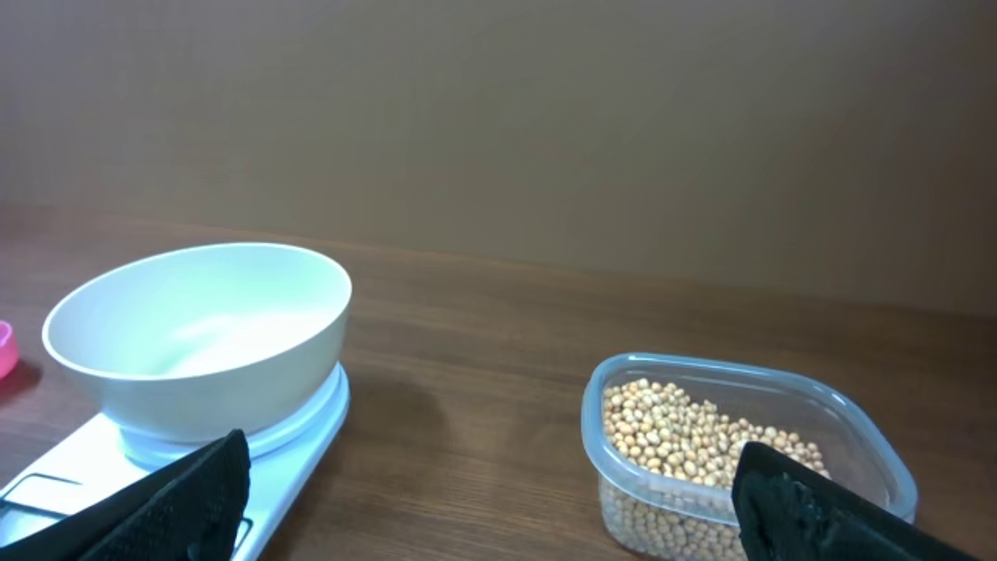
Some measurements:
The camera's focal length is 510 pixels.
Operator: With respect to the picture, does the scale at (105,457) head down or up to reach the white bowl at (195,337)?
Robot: up
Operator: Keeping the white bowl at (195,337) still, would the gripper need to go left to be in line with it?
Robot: yep
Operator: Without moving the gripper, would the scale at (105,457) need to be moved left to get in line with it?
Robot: nope
